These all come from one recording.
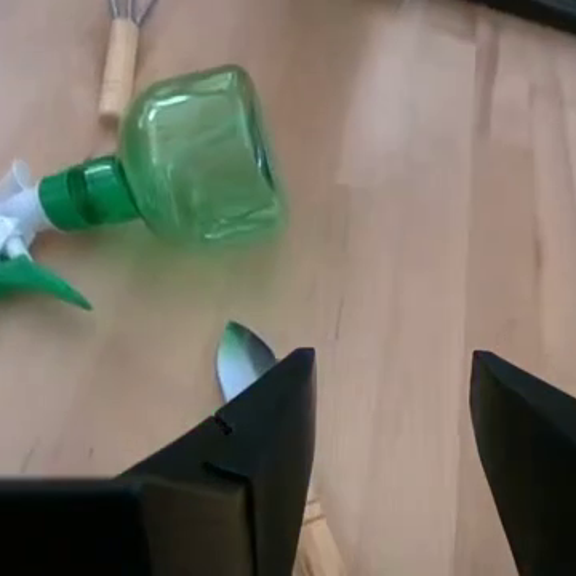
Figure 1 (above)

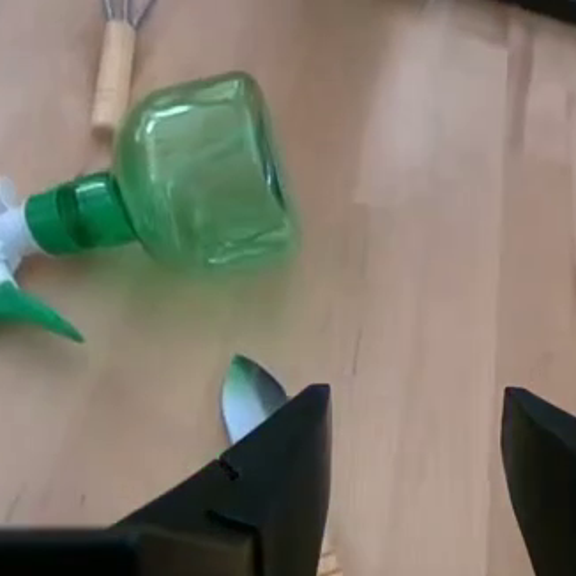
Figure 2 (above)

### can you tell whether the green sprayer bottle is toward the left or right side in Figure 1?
Left

